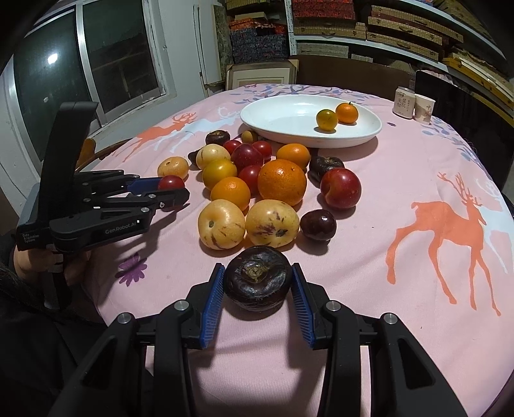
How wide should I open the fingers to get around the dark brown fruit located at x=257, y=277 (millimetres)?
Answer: 39
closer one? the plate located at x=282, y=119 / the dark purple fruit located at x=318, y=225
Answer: dark purple fruit
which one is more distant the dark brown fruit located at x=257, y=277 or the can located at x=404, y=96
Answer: can
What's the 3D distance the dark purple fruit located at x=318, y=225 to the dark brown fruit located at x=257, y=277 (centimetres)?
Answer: 6.3
